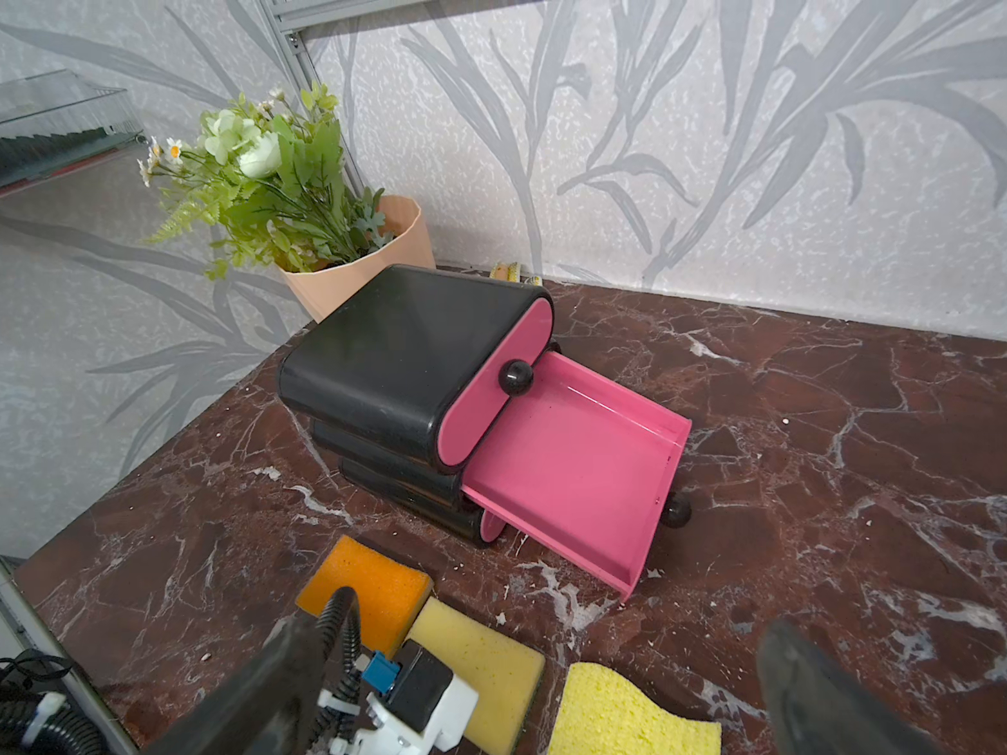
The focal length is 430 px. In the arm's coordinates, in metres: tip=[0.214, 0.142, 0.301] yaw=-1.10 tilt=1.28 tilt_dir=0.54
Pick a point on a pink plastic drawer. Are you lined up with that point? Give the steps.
Pink plastic drawer: at (574, 461)
Spot straight below the gripper: below the image
Offset right in the image ≈ -0.013 m
Offset up in the image ≈ 0.225 m
Image right, in the arm's axes = (cos(yaw), sin(yaw)) = (cos(-1.10), sin(-1.10)) = (0.454, -0.891)
Image up, in the arm's axes = (-sin(yaw), cos(yaw)) = (0.891, 0.454)
Move = offset right · image right + offset up · image up = -0.013 · (0.454, -0.891) + 0.225 · (0.891, 0.454) = (0.195, 0.114) m
Target = tip + move = (0.214, 0.142) + (0.195, 0.114) = (0.409, 0.256) m
Distance to move = √(0.195² + 0.114²) = 0.226 m
Lined up (within 0.02 m)? 0.226 ≥ 0.02, so no
